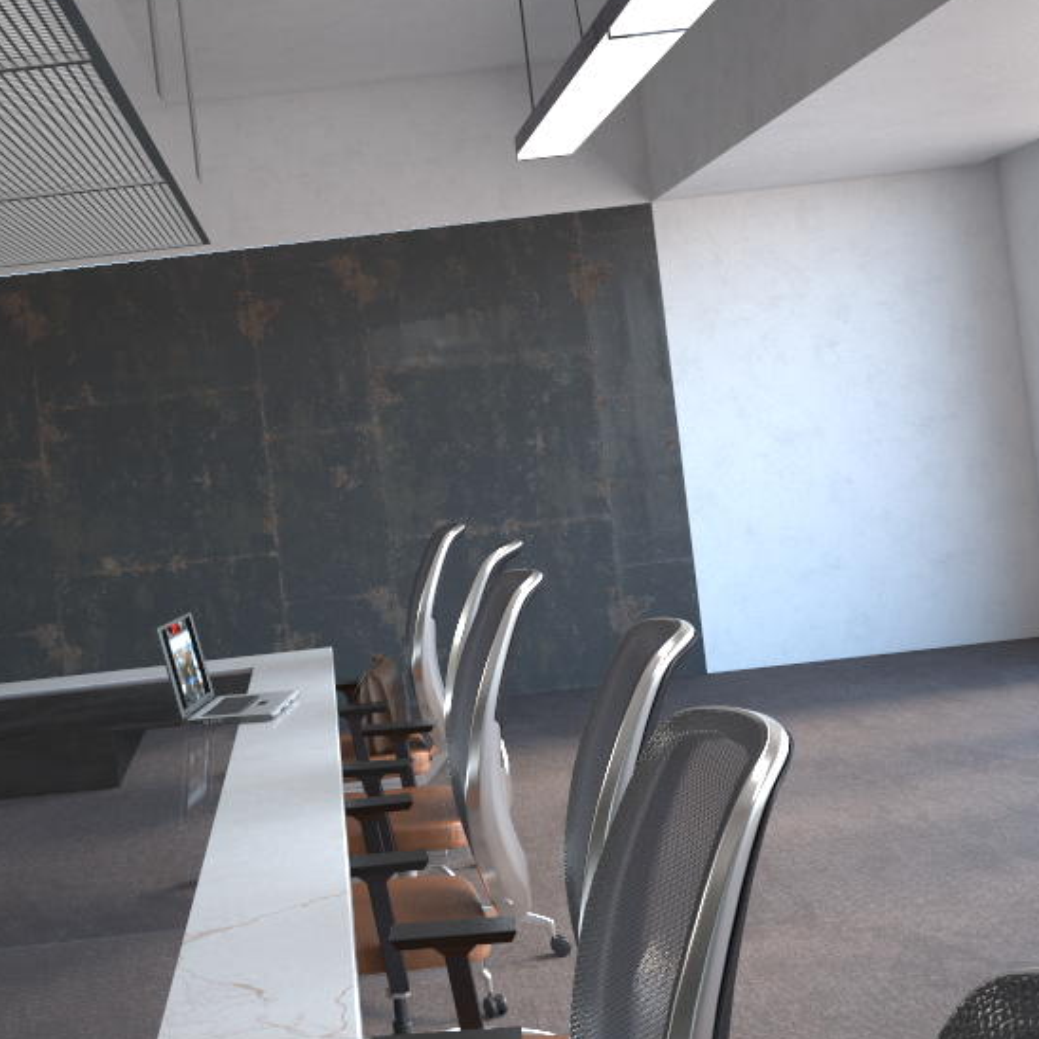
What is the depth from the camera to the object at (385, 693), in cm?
556.6
